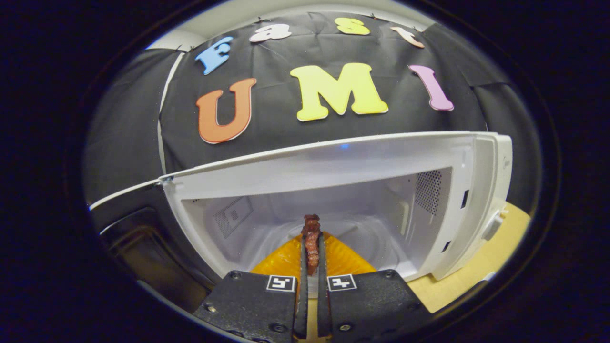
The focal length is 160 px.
The estimated depth of the spot at (331,250) from the camera is 11 cm.
The depth at the spot at (314,247) is 11 cm.
In this photo, of the spot at (197,246) and the spot at (197,134), the more distant one is the spot at (197,134).
The actual distance between the spot at (297,214) and the spot at (197,246) is close to 29 cm.
Relative to the camera, the spot at (245,256) sits at a depth of 22 cm.
The z-distance from the camera to the spot at (297,214) is 40 cm.
Measured in 3D, the distance from the spot at (206,95) to the spot at (245,256) is 68 cm.
The distance separating the spot at (197,134) and the spot at (331,250) is roughly 62 cm.
